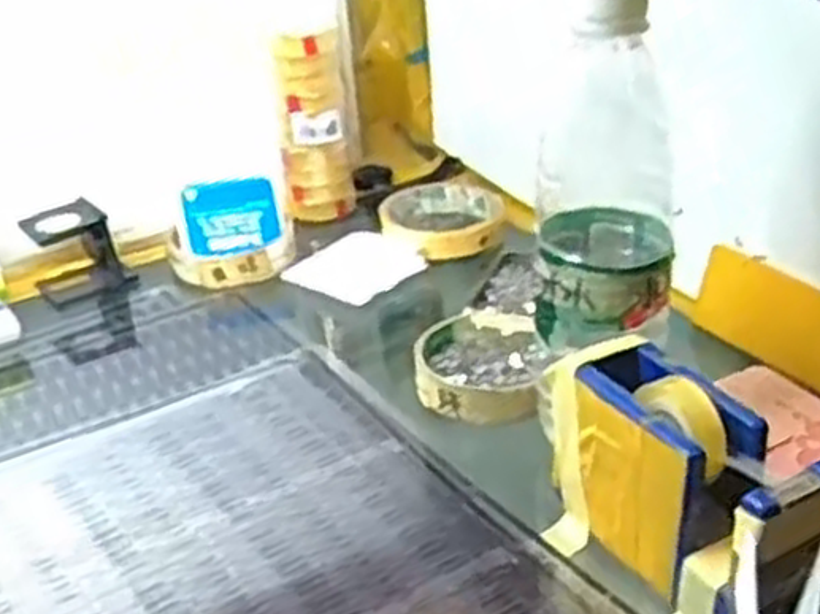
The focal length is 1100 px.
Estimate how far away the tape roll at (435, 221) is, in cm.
79.1
